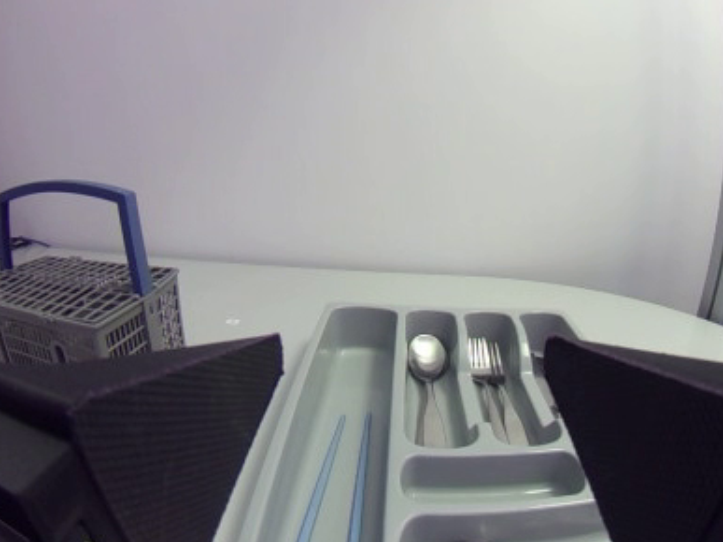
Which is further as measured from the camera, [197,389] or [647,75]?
[647,75]

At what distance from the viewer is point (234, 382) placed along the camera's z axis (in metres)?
0.082

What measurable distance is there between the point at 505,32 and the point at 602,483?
0.796 metres

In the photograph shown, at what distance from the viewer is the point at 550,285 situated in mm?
734

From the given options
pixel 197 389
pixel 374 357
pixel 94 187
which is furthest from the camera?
pixel 374 357

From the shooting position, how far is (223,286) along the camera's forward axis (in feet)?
2.311

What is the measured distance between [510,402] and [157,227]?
79.5cm

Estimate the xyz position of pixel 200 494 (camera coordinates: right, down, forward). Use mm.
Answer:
(-32, 43, 69)

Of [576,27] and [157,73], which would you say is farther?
[157,73]

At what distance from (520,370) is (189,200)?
2.366 ft

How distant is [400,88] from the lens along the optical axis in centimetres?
72.2

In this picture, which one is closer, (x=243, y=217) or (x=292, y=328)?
(x=292, y=328)

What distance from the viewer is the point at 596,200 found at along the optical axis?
743 millimetres

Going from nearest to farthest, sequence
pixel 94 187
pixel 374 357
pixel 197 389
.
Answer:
1. pixel 197 389
2. pixel 94 187
3. pixel 374 357

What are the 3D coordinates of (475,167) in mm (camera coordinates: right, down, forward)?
(210, -192, 753)

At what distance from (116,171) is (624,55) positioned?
43.83 inches

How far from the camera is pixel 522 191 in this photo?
75.6 cm

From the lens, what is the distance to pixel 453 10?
2.171ft

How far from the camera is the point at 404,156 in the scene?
762mm

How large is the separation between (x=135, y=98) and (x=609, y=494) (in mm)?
988

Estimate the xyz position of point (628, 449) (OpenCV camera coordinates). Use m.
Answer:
(0.046, 0.034, 0.061)

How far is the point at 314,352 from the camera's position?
1.298 feet

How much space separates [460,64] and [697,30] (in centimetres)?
56.2
